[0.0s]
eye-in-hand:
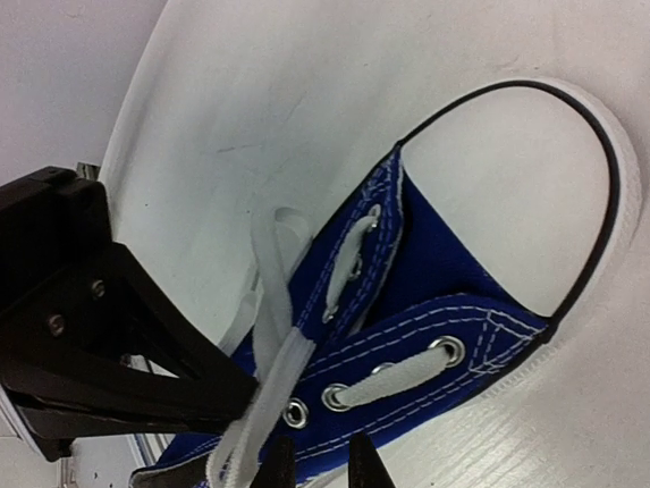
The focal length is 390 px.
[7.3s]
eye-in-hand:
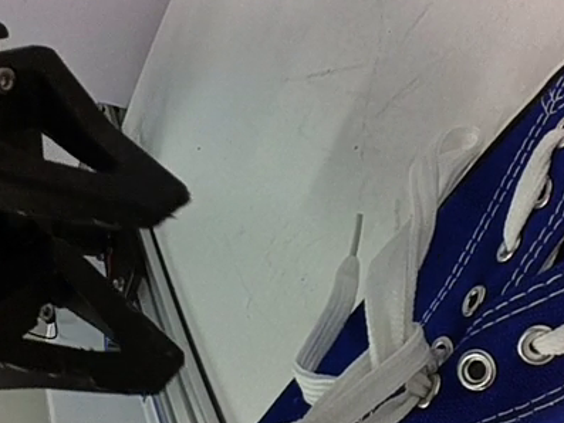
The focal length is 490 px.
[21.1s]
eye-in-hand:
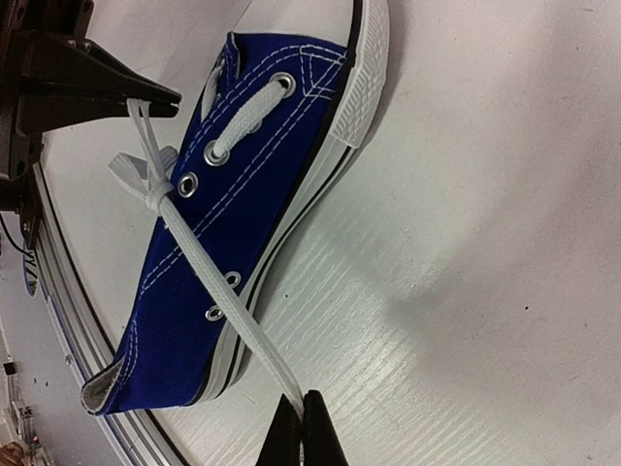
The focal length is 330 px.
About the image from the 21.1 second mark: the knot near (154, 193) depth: 119 mm
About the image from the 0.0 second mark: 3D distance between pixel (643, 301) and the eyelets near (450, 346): 68 mm
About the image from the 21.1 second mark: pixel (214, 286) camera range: 99 mm
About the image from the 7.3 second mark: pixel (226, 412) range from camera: 298 mm
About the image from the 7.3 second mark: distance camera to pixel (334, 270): 235 mm
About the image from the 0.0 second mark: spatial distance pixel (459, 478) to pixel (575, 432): 49 mm
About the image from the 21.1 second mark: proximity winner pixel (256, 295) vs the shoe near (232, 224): the shoe near (232, 224)
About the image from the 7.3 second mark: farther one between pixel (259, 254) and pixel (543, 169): pixel (259, 254)
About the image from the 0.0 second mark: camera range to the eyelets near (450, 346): 94 mm
